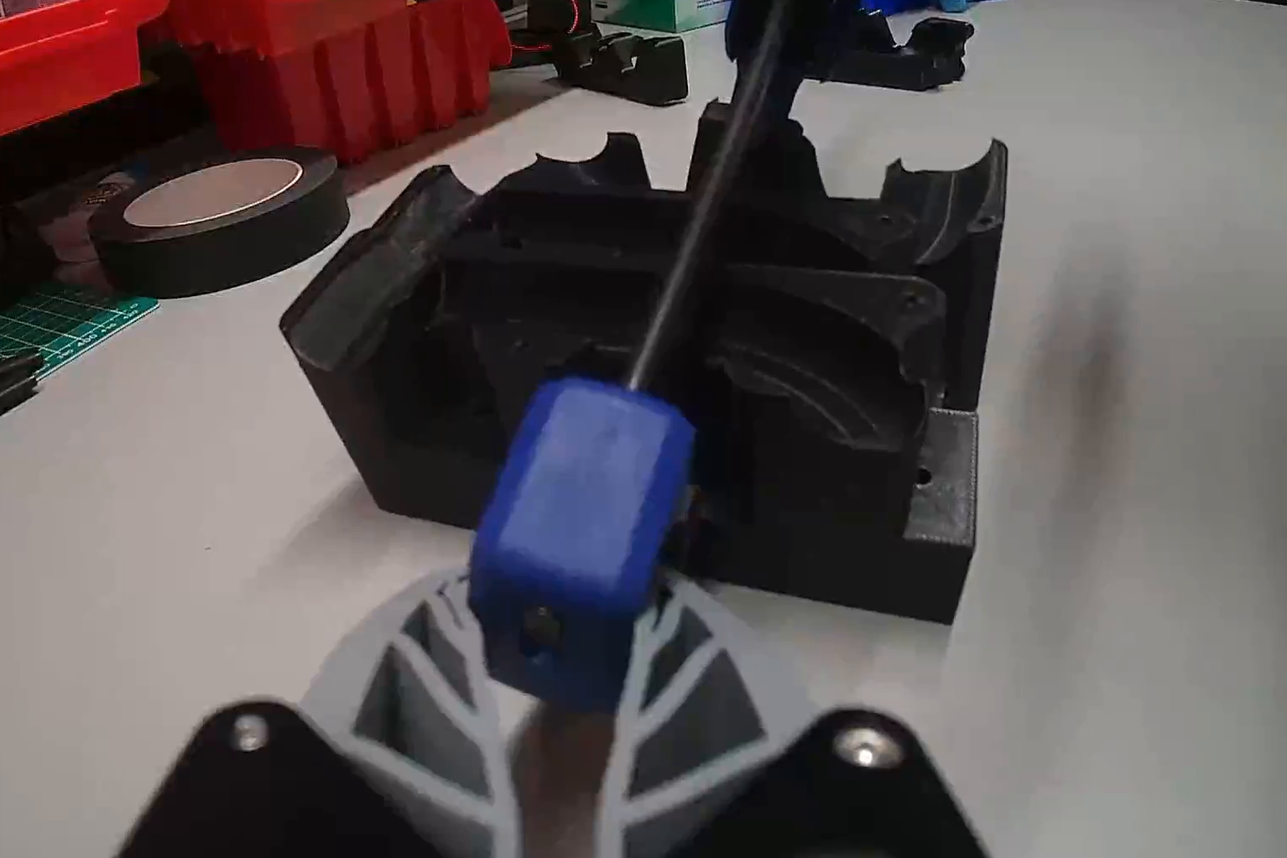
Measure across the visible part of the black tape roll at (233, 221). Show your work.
Actual span: about 10.3 cm
Edges: (102, 265), (341, 182)
Span in pixels = sqrt((341 - 102)^2 + (265 - 182)^2) = 253 px
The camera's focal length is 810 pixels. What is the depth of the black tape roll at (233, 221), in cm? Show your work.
Depth = focal length * actual span / span in pixels = 810 * 10.3 / 253 = 33.0 cm
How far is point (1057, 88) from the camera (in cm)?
43.1
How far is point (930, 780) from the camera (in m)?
0.068
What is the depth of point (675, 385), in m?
0.137
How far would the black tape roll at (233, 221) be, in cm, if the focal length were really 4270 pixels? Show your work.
Depth = focal length * actual span / span in pixels = 4270 * 10.3 / 253 = 173.8 cm
